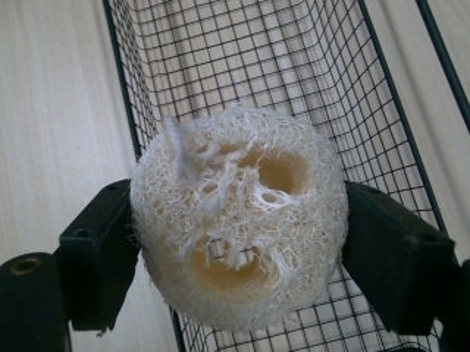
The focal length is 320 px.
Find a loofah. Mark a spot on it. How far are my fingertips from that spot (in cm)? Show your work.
Where the fingertips would meet: pixel (231, 194), depth: about 11.2 cm
Loofah: pixel (240, 200), depth: about 7.8 cm
Ahead = object depth - fingertip depth = 7.8 - 11.2 = -3.4 cm
Right of the fingertips: about -0.1 cm
Down from the fingertips: about -0.1 cm
Distance = sqrt(ahead^2 + right^2 + down^2) = sqrt((-3.4)^2 + (-0.1)^2 + (-0.1)^2) = 3.4 cm
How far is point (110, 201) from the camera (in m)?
0.083
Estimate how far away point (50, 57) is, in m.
0.282
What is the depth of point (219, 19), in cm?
27.2
